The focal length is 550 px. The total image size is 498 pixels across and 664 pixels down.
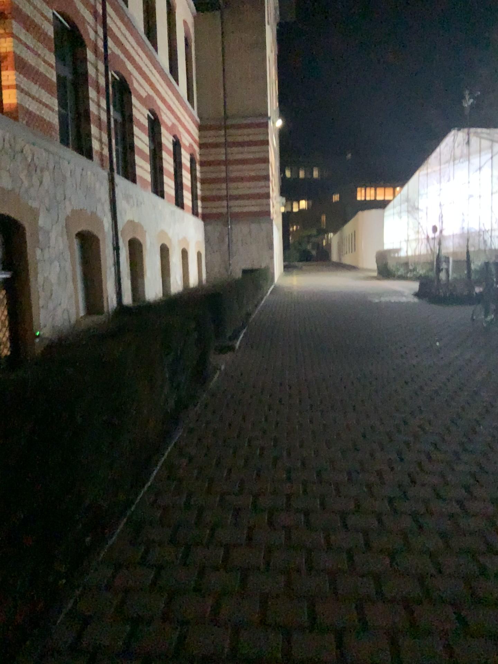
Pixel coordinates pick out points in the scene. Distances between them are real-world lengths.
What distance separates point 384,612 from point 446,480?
1409mm

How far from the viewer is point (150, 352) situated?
4.27 metres

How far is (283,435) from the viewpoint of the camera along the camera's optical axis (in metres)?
4.28

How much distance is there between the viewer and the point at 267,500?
320cm

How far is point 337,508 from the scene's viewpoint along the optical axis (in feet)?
10.2

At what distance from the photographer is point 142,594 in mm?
2344

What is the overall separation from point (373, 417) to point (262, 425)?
3.18ft

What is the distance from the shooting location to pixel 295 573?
2.50 meters

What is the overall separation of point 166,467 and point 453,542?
1.85 metres

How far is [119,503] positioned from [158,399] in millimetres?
1376

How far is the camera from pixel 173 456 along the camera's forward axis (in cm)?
389

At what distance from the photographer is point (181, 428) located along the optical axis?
452 centimetres

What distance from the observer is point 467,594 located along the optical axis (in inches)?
91.5

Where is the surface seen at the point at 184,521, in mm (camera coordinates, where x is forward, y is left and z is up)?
(2980, 343, -1059)

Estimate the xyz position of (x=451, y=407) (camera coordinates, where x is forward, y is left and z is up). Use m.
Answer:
(4.89, -1.80, -0.73)

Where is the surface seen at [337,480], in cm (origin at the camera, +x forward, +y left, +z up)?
(347, -56, -97)

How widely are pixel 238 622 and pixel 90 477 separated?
128 centimetres
